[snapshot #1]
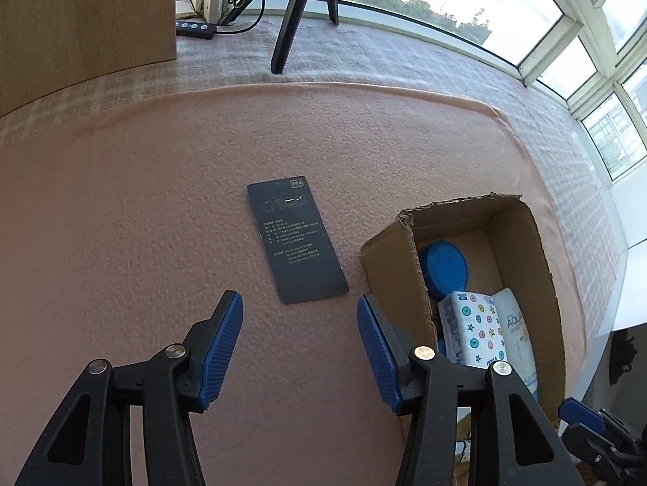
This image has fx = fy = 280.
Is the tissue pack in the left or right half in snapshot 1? right
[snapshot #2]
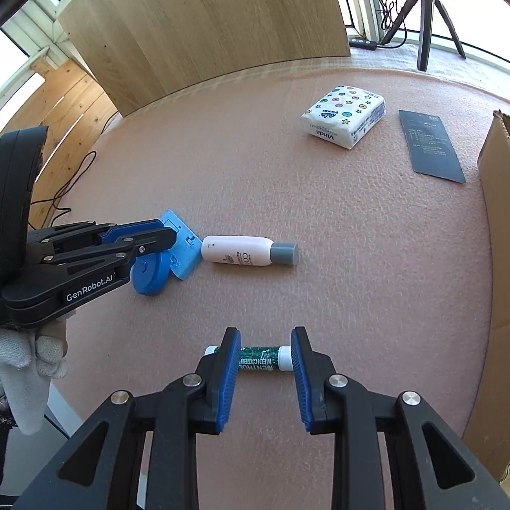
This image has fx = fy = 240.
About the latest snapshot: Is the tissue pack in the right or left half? right
